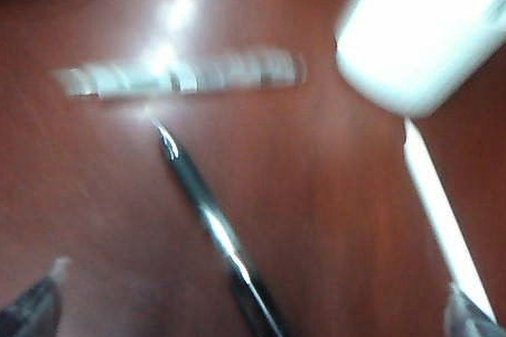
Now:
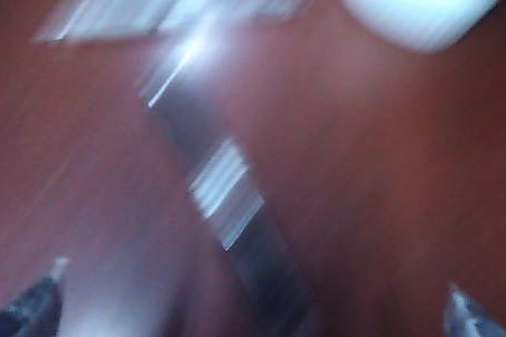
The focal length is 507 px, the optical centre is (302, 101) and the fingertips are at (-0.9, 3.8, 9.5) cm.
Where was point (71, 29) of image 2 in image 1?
[98, 86]
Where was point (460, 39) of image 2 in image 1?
[439, 108]
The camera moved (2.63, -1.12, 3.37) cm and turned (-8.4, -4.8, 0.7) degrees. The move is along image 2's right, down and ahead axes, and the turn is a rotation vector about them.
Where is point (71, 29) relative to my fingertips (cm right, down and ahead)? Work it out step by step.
In image 1: (98, 86)
Lens distortion: small
With the camera's turn undone = (98, 86) rotated by (8.4, 4.8, -0.7) degrees = (143, 14)
Shift in x = 143 - 71 = 72 px
Pixels from centre = 143 - 302 = -159 px
Depth = (focal length · move right - pixels from centre · move ahead) / shift = (507 · 2.63 - (-159) · 3.37) / 72 = (1333.41 - (-535.83)) / 72 = 1869.24 / 72 = 26.0 cm
Right of the camera = (x - centre x) · depth / focal length = (71 - 302) · 26.0 / 507 = -11.8 cm
Down from the camera = (y - centre y) · depth / focal length = (29 - 101) · 26.0 / 507 = -3.7 cm
From the fingertips = (right, down, depth) - fingertips = (-11.8, -3.7, 26.0) - (-0.9, 3.8, 9.5) = (-10.9, -7.5, 16.5) cm
Is that point where the fingertips would close? no
